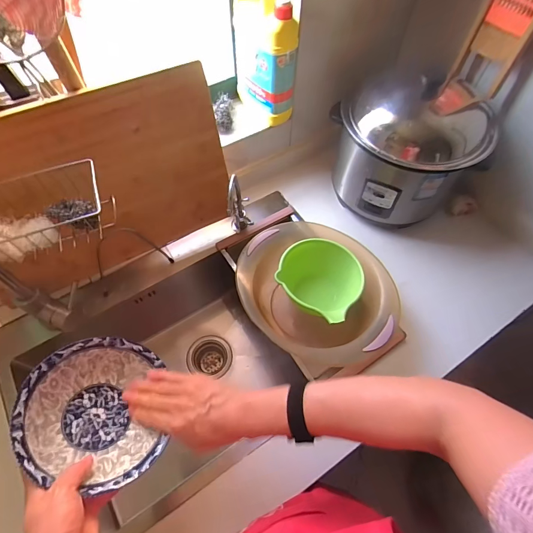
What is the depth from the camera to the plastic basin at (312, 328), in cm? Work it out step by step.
Edges: (237, 292), (399, 293)
Real span parallel to the image plane ≈ 31.9 cm
Apparent span = √((399 - 237)² + (293 - 292)²) = 162 px
Focal length ≈ 340 px
Depth = focal length · real span / apparent span = 340 · 31.9 / 162 = 67.0 cm
